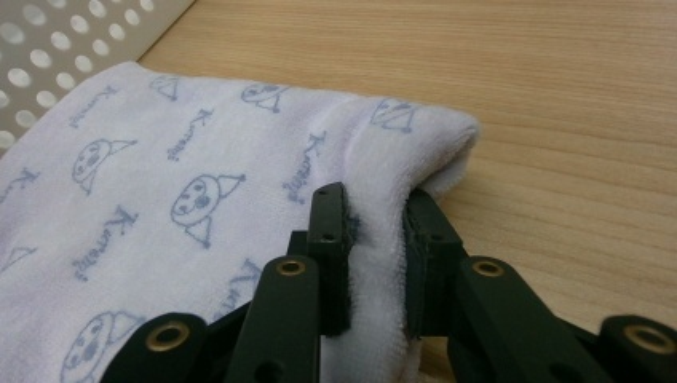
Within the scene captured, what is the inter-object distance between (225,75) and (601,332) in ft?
0.656

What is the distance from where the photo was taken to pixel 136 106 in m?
0.151

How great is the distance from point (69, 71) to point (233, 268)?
0.617ft

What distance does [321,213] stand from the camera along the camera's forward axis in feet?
0.266

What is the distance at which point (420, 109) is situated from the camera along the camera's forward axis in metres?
0.094

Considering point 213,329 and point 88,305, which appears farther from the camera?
point 88,305

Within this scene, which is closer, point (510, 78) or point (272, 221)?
point (272, 221)

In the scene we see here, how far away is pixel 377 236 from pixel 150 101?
123 millimetres

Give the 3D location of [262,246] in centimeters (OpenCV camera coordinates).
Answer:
(-2.0, 1.5, 9.3)

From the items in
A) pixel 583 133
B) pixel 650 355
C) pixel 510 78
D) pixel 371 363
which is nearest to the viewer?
pixel 650 355

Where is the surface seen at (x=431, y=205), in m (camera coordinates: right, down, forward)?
(0.023, 0.003, 0.086)

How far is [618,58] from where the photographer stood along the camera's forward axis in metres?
0.134

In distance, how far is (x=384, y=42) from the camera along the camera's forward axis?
0.177m

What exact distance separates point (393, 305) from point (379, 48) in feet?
0.452

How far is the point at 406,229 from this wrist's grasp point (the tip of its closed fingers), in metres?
0.030

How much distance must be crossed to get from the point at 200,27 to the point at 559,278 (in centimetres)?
25.2

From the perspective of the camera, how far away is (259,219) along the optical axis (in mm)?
96

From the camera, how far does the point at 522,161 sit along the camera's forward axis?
122mm

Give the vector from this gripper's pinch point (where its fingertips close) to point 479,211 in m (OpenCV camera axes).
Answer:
(0.039, 0.000, 0.004)

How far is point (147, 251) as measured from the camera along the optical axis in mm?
99

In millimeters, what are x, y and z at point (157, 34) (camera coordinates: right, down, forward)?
(-125, -109, 238)

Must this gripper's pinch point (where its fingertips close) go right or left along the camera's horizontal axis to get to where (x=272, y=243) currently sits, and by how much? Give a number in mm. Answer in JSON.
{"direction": "left", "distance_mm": 26}

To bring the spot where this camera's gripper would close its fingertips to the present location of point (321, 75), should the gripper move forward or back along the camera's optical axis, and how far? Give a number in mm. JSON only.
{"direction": "forward", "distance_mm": 64}

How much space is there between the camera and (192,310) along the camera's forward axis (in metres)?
0.088

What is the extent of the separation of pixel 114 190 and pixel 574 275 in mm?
147

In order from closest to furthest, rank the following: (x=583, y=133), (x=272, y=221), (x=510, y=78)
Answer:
(x=272, y=221) → (x=583, y=133) → (x=510, y=78)

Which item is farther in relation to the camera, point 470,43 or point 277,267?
point 470,43
